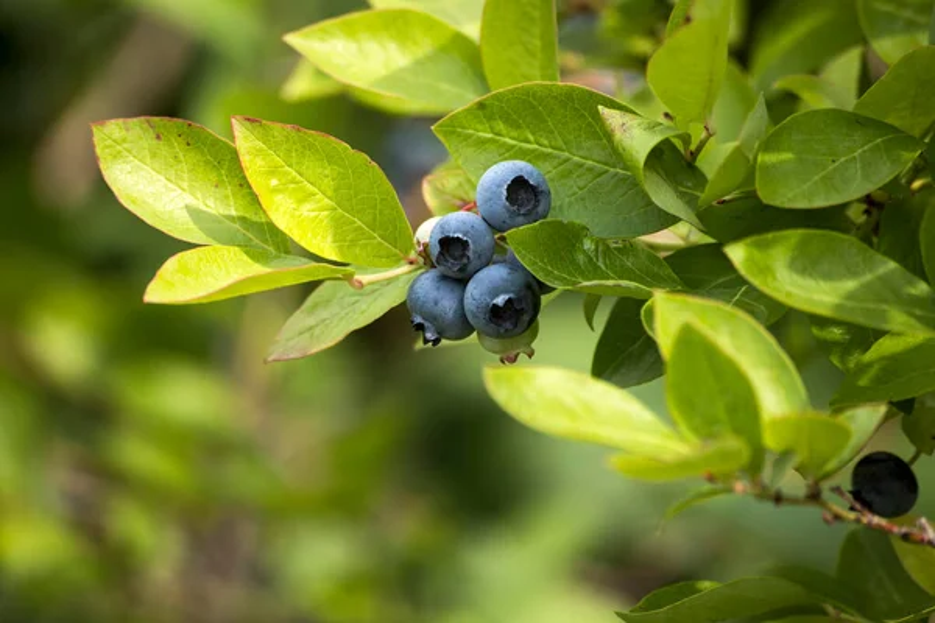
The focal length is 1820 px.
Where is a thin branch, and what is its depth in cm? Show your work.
Pixel: (384, 274)
Endpoints: (351, 285), (421, 265)
Span in pixels = sqrt((421 - 351)**2 + (285 - 265)**2) = 73 px
Real span ~ 1.3 cm
Depth = focal length * real span / span in pixels = 1820 * 1.3 / 73 = 32.4 cm
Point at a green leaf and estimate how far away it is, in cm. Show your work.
Pixel: (557, 153)
Endpoints: (472, 103), (675, 221)
Span in pixels = sqrt((675 - 472)**2 + (221 - 103)**2) = 235 px
Real span ~ 4.3 cm
Depth = focal length * real span / span in pixels = 1820 * 4.3 / 235 = 33.3 cm
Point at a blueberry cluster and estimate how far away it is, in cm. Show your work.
Pixel: (480, 267)
Endpoints: (457, 338), (518, 161)
Span in pixels = sqrt((518 - 457)**2 + (338 - 161)**2) = 187 px
Real span ~ 3.4 cm
Depth = focal length * real span / span in pixels = 1820 * 3.4 / 187 = 33.1 cm
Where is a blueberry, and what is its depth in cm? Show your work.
Pixel: (502, 301)
Endpoints: (465, 290), (538, 313)
Span in pixels = sqrt((538 - 465)**2 + (313 - 290)**2) = 77 px
Real span ~ 1.4 cm
Depth = focal length * real span / span in pixels = 1820 * 1.4 / 77 = 33.1 cm
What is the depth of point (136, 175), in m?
0.333
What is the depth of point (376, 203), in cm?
33.3
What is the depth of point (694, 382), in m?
0.282
